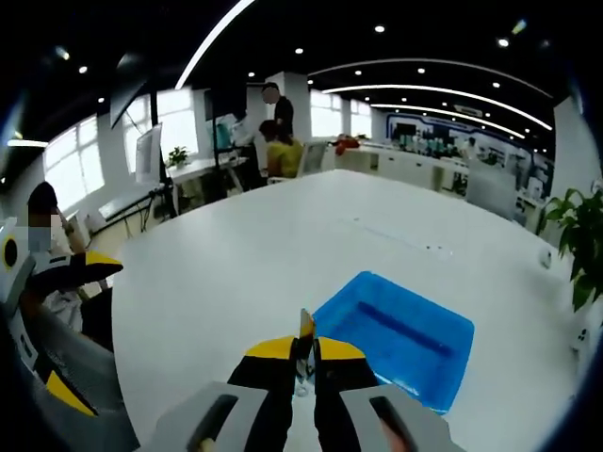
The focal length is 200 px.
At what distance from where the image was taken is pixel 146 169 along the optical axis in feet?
1.913

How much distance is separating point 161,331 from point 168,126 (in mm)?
4488

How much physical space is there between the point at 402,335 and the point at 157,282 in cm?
42.2

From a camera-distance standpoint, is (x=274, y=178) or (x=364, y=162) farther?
(x=364, y=162)

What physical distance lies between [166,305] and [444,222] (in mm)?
702

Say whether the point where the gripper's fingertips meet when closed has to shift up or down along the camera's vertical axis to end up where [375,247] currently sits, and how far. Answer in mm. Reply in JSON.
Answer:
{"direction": "up", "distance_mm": 47}

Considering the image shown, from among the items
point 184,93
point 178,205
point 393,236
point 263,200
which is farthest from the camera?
point 184,93

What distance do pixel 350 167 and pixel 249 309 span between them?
3081mm

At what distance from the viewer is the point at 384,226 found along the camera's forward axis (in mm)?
469

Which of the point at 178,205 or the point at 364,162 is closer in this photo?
the point at 178,205

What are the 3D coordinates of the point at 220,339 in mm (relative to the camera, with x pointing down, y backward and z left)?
(128, -215, 108)

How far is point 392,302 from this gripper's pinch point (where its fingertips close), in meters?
0.145

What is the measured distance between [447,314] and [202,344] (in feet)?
0.984

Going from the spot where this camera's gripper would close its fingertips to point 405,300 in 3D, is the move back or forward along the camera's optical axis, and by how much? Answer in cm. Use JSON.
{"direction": "forward", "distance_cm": 8.5}

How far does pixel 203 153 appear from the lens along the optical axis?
3631mm

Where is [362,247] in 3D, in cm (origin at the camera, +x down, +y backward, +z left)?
(1.5, -39.4, -11.8)

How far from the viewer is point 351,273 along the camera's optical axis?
324 millimetres

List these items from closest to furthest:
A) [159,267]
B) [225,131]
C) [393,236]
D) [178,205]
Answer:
1. [159,267]
2. [393,236]
3. [225,131]
4. [178,205]

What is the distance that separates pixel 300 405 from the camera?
14.7 cm

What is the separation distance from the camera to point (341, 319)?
23.8 cm

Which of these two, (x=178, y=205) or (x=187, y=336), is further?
(x=178, y=205)

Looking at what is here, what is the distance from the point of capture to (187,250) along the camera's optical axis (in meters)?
0.401

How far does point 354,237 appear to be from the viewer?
42.7 cm

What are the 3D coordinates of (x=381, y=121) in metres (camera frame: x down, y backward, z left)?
(-3.557, -4.900, -2.310)

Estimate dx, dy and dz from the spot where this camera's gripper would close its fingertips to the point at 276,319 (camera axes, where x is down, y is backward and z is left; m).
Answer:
(0.045, -0.123, 0.041)

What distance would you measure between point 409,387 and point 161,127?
90.5 centimetres

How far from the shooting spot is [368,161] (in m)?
3.116
